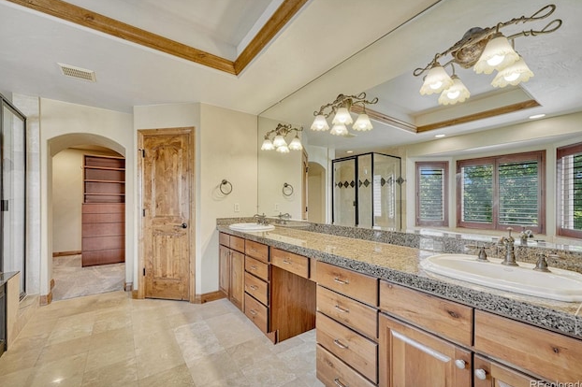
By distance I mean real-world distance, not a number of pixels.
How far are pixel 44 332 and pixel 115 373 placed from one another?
1137 millimetres

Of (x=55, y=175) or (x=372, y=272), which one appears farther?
(x=55, y=175)

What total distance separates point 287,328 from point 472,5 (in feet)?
8.40

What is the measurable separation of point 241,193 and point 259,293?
146 cm

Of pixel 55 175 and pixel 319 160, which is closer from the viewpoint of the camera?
pixel 319 160

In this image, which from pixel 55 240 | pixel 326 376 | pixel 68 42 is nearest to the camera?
pixel 326 376

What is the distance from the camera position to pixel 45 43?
6.08 feet

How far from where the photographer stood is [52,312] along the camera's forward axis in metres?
2.67

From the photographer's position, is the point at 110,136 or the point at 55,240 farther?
the point at 55,240

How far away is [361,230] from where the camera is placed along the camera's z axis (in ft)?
6.75

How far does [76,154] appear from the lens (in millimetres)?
5309

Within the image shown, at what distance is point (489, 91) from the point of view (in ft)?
4.75

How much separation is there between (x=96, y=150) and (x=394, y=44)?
6095mm

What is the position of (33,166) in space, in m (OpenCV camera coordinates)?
(-2.87, -0.30, 2.82)

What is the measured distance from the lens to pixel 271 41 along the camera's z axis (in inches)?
71.1

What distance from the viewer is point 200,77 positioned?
2.38 metres

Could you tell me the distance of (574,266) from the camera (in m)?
1.11

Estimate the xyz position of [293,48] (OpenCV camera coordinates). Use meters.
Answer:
(0.02, -1.07, 1.87)

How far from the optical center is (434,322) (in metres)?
1.01

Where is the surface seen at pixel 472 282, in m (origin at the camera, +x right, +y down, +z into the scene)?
(0.69, 0.34, 0.97)

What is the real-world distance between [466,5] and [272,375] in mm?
2575

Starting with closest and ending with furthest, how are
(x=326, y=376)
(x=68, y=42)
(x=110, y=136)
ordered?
(x=326, y=376)
(x=68, y=42)
(x=110, y=136)

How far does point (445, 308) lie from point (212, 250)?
2603 millimetres
